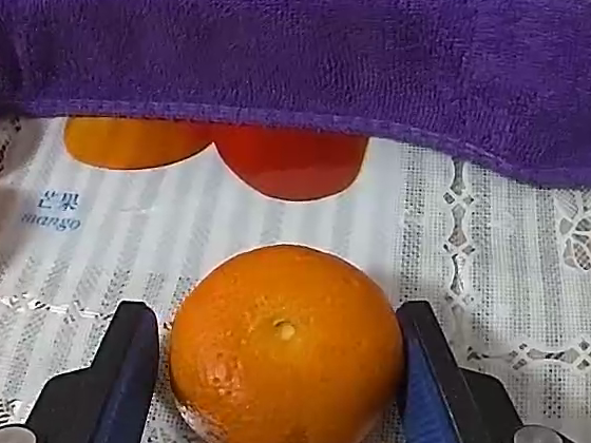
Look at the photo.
Prompt: How about the large round orange at pixel (285, 357), does it exceed 0.021 m across? Reply YES or NO.
Response: YES.

Prompt: If I'm looking through this camera, how far away is the large round orange at pixel (285, 357)? Roughly is fine.
Response: Approximately 0.09 m.

